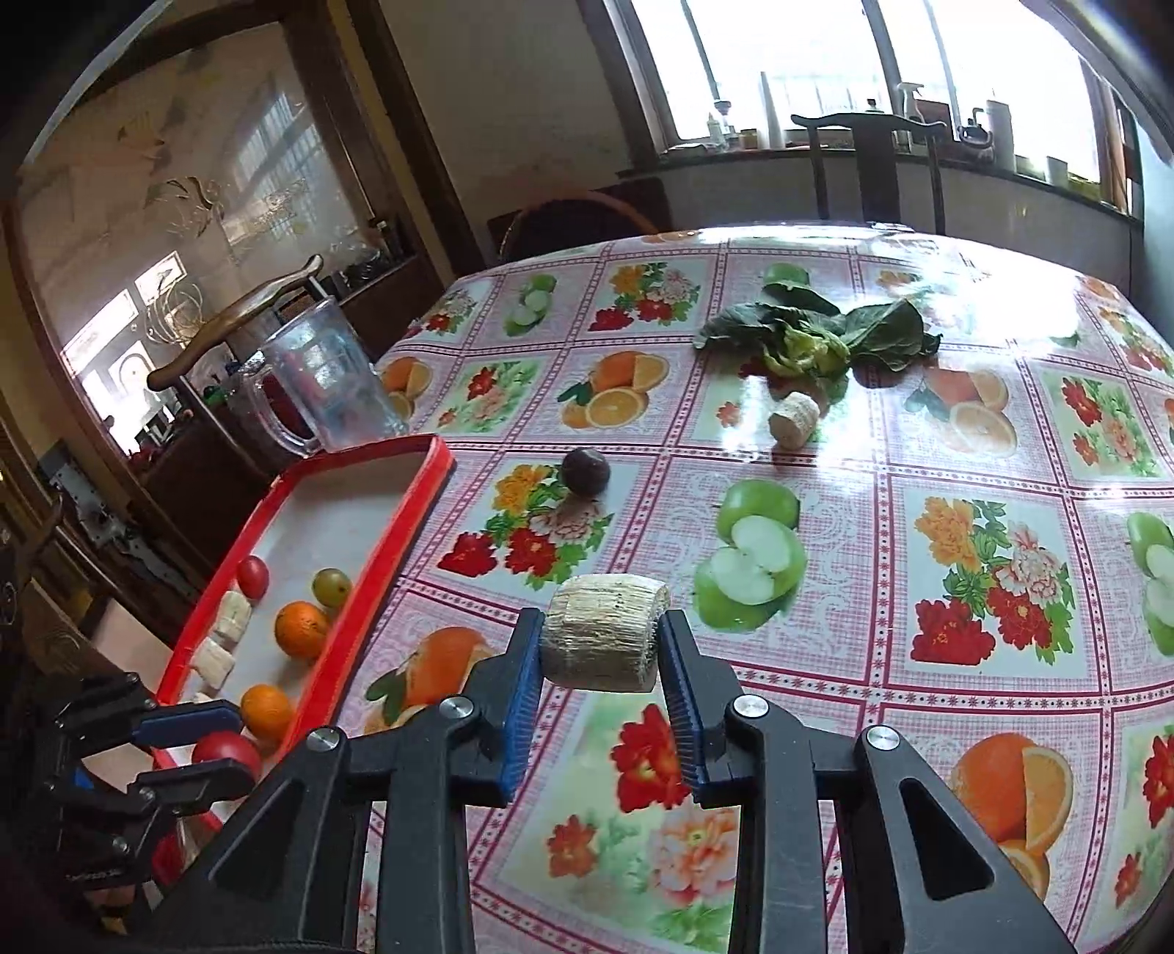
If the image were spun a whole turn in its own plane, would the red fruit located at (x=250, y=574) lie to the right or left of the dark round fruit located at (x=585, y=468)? left
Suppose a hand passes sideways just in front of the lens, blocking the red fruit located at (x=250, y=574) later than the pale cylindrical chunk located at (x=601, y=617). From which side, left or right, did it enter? right
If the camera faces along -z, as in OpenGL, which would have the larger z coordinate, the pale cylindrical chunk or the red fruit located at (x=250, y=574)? the pale cylindrical chunk
